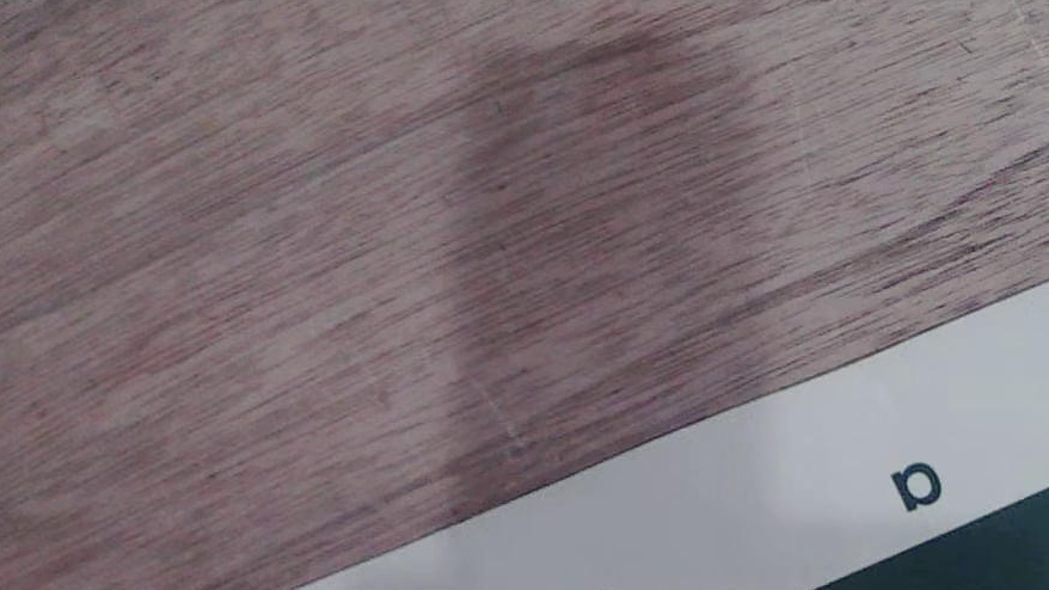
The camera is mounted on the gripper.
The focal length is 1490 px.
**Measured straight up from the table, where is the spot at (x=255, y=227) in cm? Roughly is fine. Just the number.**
0

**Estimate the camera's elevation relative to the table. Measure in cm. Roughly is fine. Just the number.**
15

